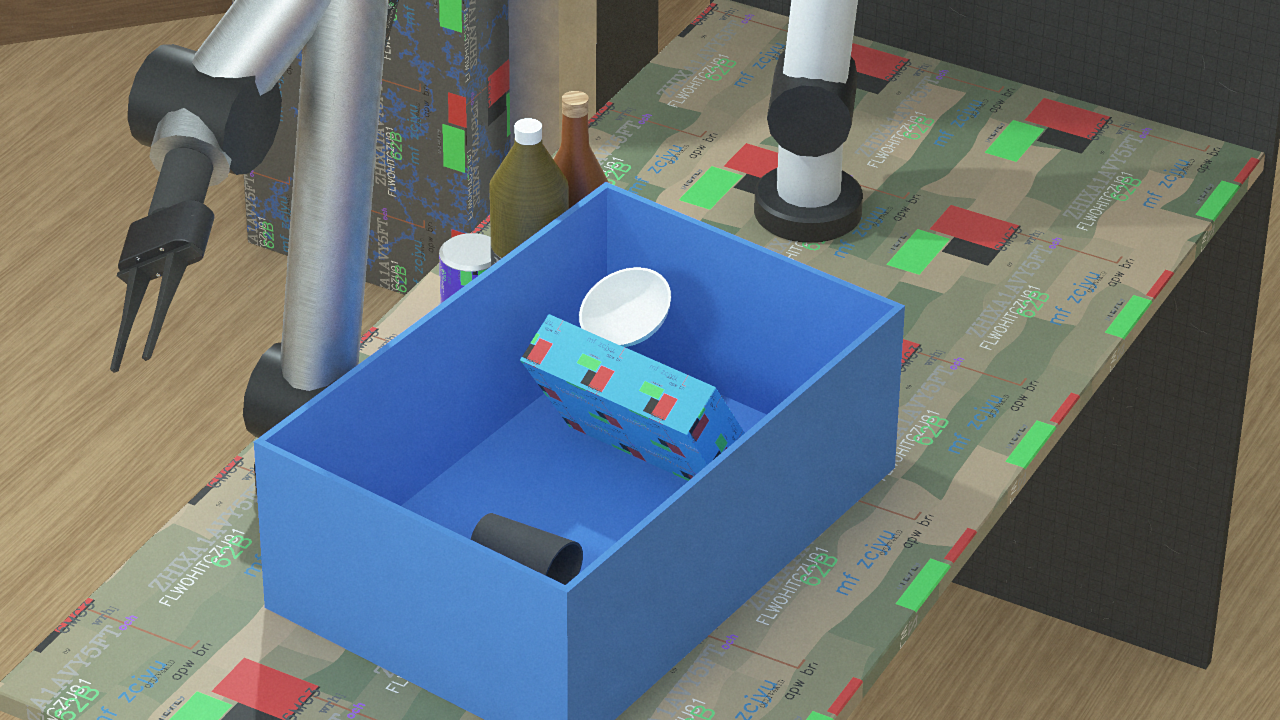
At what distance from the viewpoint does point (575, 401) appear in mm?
4048

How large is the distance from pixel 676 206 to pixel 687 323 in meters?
0.371

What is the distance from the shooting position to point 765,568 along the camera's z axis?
3.934 m

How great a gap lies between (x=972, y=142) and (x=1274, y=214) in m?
1.527

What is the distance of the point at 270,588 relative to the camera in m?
3.886

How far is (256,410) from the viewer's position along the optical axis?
3983 millimetres

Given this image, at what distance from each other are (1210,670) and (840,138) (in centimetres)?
115.8

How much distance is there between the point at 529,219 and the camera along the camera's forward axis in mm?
4117

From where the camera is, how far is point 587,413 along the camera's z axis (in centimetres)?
406.6

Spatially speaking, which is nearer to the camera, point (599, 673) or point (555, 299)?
point (599, 673)

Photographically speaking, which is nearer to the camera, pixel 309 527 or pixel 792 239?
pixel 309 527

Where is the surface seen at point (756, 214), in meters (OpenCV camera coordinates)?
(0.141, -0.176, 4.501)

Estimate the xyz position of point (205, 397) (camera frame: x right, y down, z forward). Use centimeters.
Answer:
(-65.8, 5.7, 562.4)

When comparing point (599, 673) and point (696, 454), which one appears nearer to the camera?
point (599, 673)

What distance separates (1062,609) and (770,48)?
37.16 inches

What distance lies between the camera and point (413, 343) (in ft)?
12.950

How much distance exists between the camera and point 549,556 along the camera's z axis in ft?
12.717
